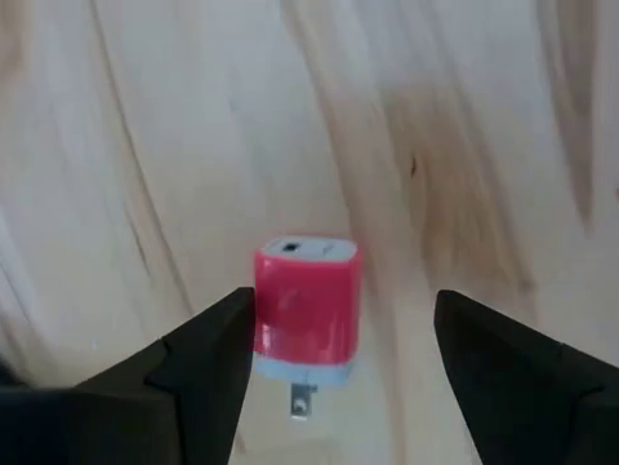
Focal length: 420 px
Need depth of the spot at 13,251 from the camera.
approximately 5.7 in

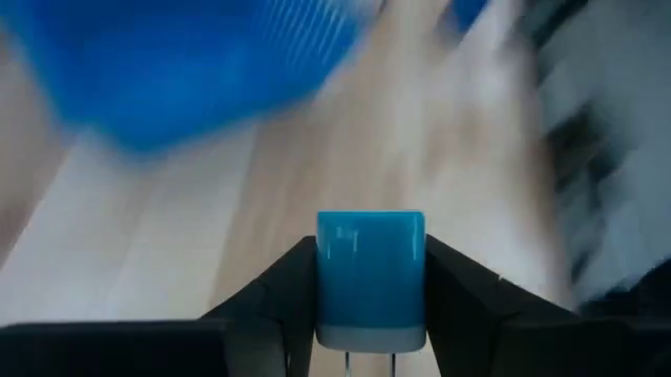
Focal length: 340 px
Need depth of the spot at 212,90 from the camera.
approximately 8.7 in

